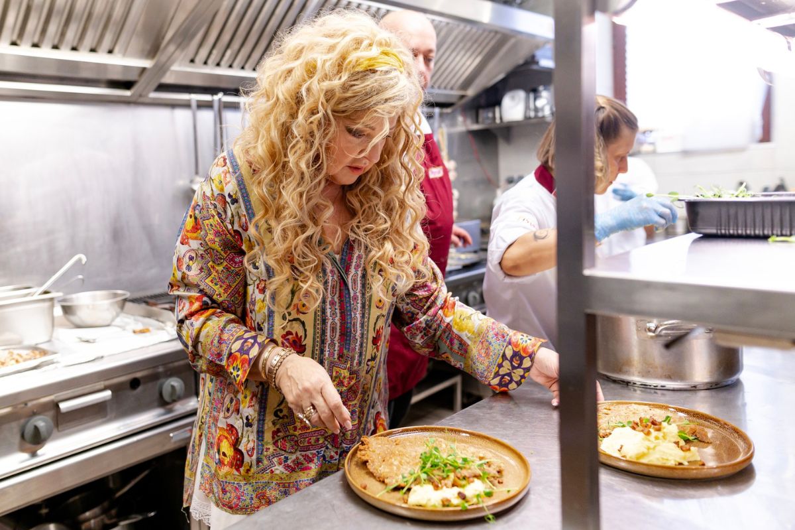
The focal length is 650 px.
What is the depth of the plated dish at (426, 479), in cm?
108.1
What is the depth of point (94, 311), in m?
2.254
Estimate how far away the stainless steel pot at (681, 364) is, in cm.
155.5
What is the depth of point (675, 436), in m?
1.171
